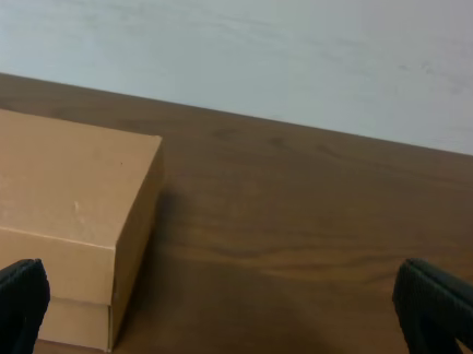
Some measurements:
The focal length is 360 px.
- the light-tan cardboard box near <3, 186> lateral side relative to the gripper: Left.
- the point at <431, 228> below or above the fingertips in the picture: Above.
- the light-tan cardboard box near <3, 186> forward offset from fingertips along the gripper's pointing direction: 12 centimetres.
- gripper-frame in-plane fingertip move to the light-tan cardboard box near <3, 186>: Left: 13 centimetres, down: 4 centimetres.
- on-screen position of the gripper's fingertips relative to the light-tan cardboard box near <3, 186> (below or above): Below.
